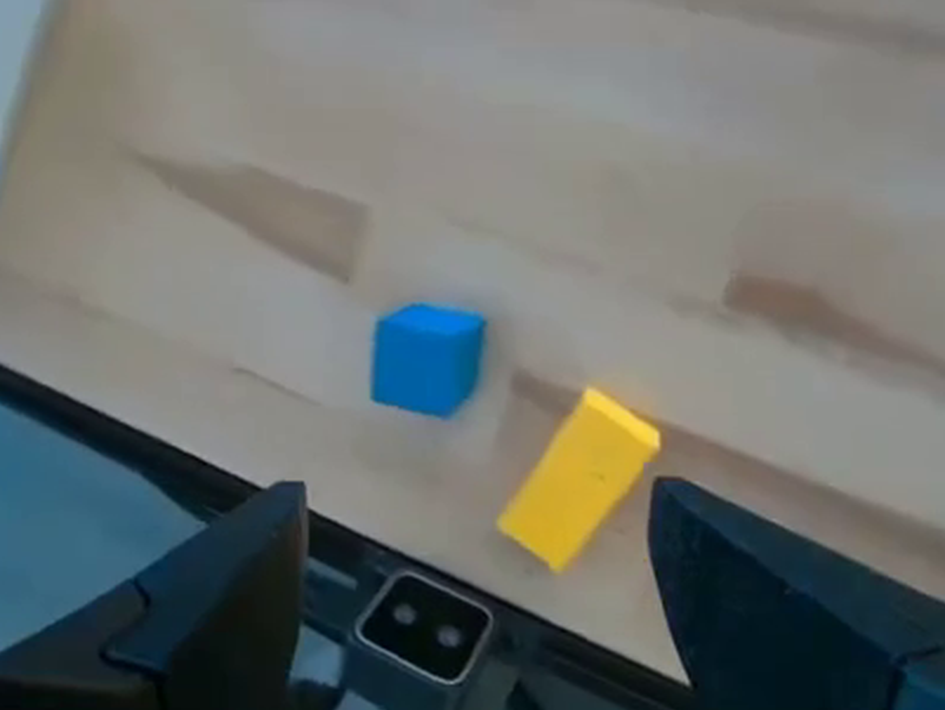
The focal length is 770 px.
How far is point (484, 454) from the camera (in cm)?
29.1
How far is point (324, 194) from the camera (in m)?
0.286
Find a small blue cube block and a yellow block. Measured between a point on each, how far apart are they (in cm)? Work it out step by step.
Small blue cube block: at (427, 340), depth ~ 25.4 cm
Yellow block: at (604, 444), depth ~ 25.6 cm
Difference across the image ~ 6.9 cm
Depth difference = 25.6 - 25.4 = 0.2 cm
Distance = sqrt(difference across the image**2 + depth difference**2) = sqrt(6.9**2 + 0.2**2) = 6.9 cm
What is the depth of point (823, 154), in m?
0.220
